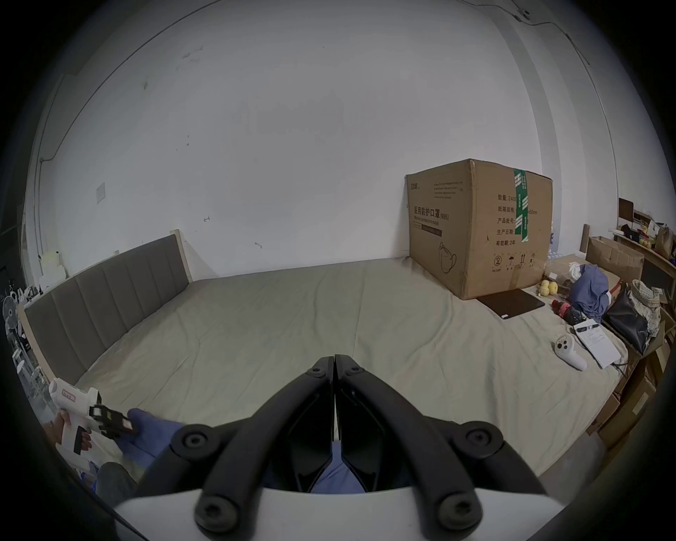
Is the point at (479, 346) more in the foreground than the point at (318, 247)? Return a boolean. True
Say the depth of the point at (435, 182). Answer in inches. About 29.0in
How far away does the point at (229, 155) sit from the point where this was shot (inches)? About 37.4in
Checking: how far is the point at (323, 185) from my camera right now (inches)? About 41.5in
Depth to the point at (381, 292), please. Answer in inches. About 30.3in
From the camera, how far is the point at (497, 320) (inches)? About 19.1in
